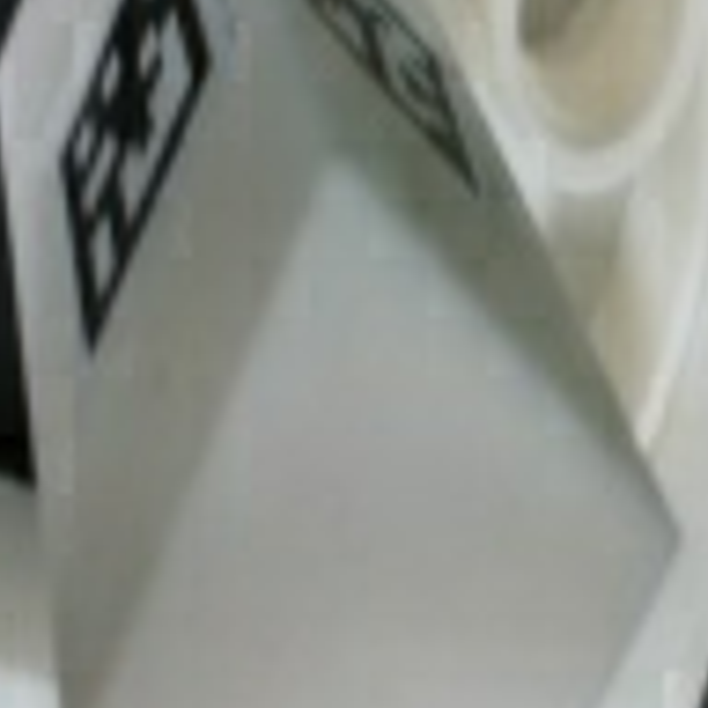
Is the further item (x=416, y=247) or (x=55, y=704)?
(x=55, y=704)

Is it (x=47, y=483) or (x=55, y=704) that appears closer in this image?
(x=47, y=483)

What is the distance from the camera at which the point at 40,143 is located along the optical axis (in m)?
0.125

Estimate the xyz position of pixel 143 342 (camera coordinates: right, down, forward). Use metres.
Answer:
(-0.017, -0.001, 0.097)

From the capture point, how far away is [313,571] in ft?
0.291

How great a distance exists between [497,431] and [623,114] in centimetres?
9.1

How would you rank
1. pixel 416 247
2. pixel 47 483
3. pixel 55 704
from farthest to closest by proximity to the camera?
pixel 55 704 → pixel 47 483 → pixel 416 247

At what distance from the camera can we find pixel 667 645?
0.195 m

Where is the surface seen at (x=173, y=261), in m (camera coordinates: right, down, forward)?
(-0.015, -0.004, 0.096)

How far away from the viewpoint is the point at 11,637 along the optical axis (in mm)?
173

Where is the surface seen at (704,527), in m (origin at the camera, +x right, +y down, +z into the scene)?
(0.057, 0.016, 0.191)

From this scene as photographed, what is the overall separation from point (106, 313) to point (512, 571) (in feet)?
0.125

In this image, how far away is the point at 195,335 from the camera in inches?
3.56

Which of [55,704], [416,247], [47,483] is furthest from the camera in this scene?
[55,704]

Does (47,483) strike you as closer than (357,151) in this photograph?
No

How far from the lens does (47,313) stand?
0.371ft

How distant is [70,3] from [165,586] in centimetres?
5.3

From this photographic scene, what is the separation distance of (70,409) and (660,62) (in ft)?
0.326

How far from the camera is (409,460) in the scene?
3.45 inches

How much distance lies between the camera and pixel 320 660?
9.1cm

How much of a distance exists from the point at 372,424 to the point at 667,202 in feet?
0.355

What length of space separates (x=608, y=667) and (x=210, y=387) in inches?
1.38

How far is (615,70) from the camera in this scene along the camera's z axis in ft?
0.579
